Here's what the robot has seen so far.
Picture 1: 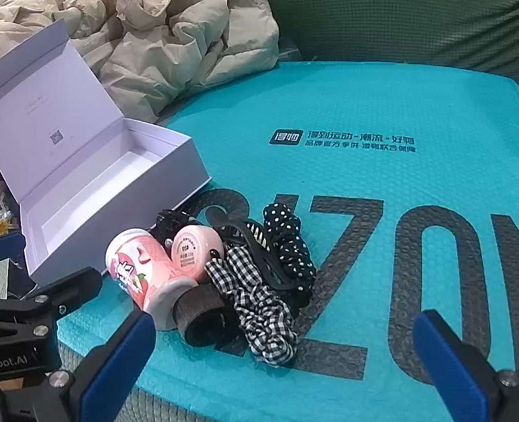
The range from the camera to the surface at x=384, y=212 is 10.8 in.
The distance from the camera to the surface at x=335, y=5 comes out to 20.7 in.
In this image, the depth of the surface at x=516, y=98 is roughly 14.0 in.
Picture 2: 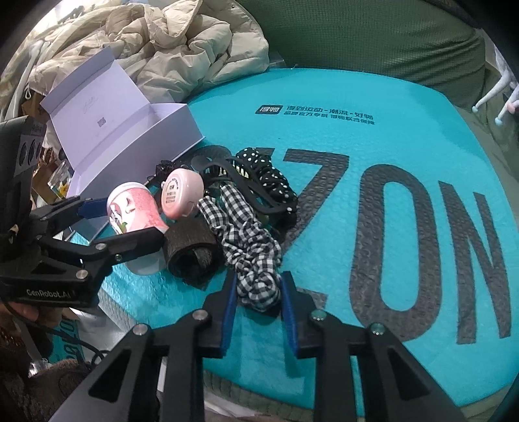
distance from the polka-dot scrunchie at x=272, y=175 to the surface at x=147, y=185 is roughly 6.7 in
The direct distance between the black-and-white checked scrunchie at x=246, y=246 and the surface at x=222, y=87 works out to 19.1 in.
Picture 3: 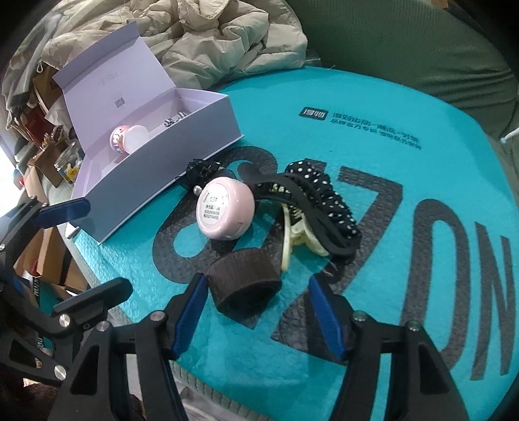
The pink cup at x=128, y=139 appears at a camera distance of 9.5 in.
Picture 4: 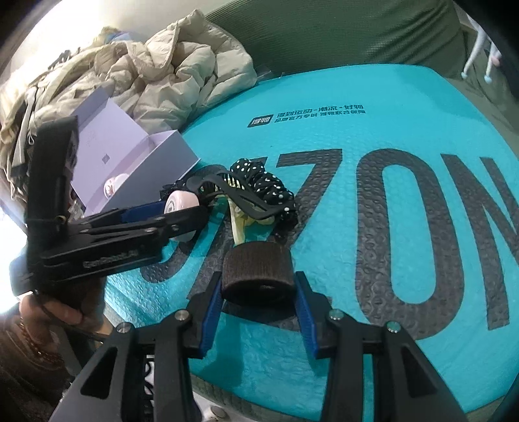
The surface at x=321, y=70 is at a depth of 15.5 in.
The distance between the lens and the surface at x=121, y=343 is 2.1 in.
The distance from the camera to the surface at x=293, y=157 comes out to 8.1 in.
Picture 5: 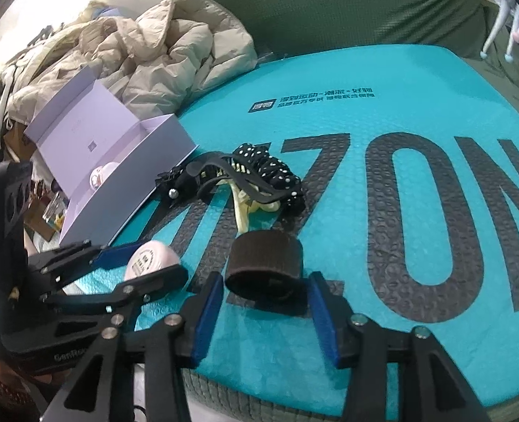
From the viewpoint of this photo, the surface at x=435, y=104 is 7.2 in away.
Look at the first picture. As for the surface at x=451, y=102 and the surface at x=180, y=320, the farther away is the surface at x=451, y=102.
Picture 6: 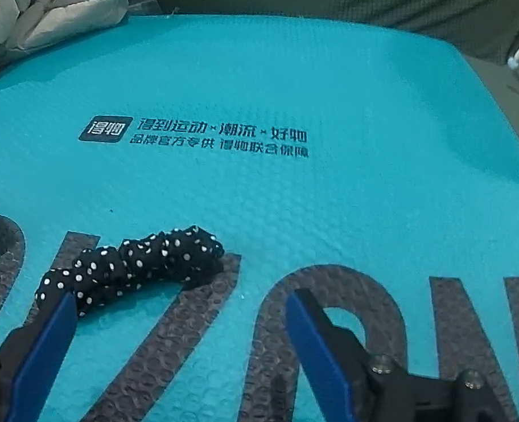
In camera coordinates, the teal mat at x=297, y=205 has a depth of 8.8 in.
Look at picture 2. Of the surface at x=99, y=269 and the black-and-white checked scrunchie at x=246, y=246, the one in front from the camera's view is the surface at x=99, y=269.
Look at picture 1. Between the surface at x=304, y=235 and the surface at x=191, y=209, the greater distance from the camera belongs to the surface at x=191, y=209.
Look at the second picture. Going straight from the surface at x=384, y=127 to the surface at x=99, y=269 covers 13.3 in.
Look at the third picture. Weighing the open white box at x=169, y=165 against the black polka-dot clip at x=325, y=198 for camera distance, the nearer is the black polka-dot clip.
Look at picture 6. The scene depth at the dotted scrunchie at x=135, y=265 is 6.4 in.
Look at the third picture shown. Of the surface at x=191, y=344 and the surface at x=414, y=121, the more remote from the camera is the surface at x=414, y=121.
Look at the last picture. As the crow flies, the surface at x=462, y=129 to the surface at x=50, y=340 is 13.6 in.
